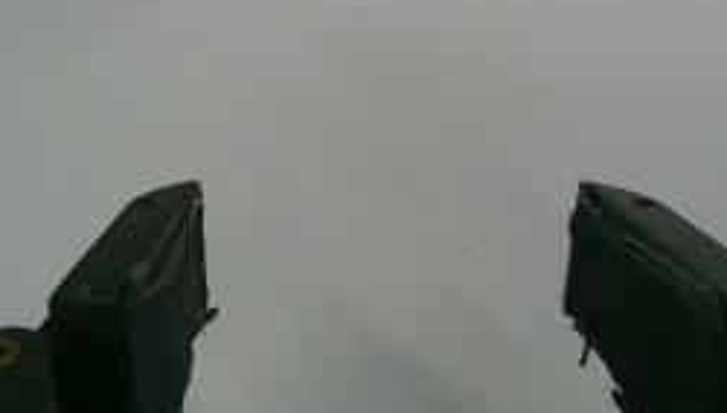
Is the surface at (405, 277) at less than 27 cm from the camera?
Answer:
yes
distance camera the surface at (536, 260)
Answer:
18.0 cm
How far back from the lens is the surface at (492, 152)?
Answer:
19.8 cm
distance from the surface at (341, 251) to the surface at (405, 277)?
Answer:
1.9 cm
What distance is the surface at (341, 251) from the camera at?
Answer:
17.9 cm
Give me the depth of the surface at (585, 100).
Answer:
21.0 cm
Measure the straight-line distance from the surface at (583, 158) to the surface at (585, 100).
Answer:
2.4 cm
